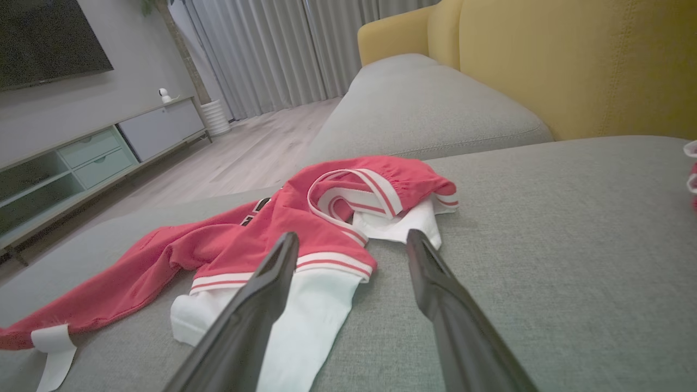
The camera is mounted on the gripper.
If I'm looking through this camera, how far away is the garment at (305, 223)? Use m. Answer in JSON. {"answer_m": 0.243}
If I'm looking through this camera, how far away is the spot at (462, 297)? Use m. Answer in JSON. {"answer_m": 0.076}
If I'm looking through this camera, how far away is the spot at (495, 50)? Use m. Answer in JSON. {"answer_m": 0.826}
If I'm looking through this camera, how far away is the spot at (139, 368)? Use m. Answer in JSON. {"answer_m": 0.199}
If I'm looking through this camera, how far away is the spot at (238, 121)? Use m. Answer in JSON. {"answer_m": 3.801}
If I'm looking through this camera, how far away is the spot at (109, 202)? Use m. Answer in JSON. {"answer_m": 1.946}
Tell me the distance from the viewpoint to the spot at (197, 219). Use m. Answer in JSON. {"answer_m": 0.396}
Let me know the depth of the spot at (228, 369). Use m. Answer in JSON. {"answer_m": 0.060}
